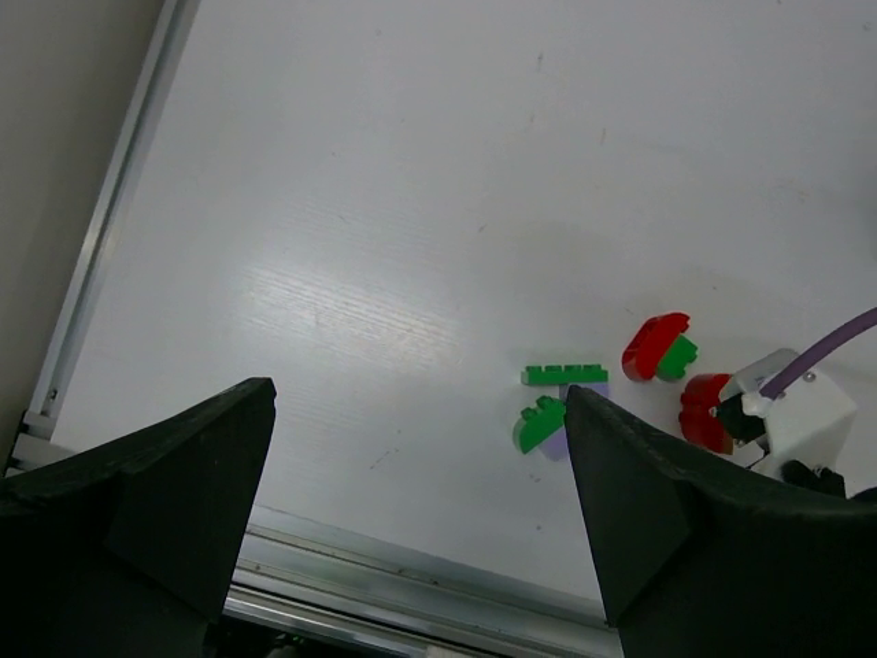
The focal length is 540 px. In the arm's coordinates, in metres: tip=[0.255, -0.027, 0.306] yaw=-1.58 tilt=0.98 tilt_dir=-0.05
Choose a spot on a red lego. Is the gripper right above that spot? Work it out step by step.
Red lego: at (640, 359)
Where the gripper would land: (407, 389)
Offset right in the image ≈ 0.183 m
Offset up in the image ≈ 0.026 m
Image right, in the arm's axes = (cos(yaw), sin(yaw)) = (cos(-1.58), sin(-1.58)) = (-0.009, -1.000)
Image up, in the arm's axes = (-sin(yaw), cos(yaw)) = (1.000, -0.009)
Move = offset right · image right + offset up · image up = 0.183 · (-0.009, -1.000) + 0.026 · (1.000, -0.009) = (0.024, -0.183) m
New position = tip + move = (0.255, -0.027) + (0.024, -0.183) = (0.279, -0.210) m
Length of the move = √(0.024² + (-0.183)²) = 0.185 m
Lined up (within 0.02 m)? 0.185 ≥ 0.02, so no
